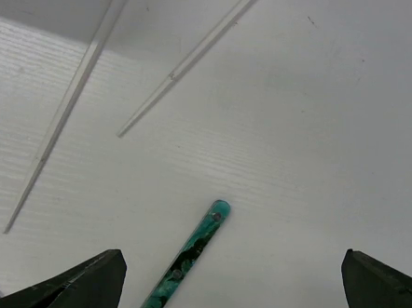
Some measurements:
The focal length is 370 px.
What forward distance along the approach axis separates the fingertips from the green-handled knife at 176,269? 5 cm.
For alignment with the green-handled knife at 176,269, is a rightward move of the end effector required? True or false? False.
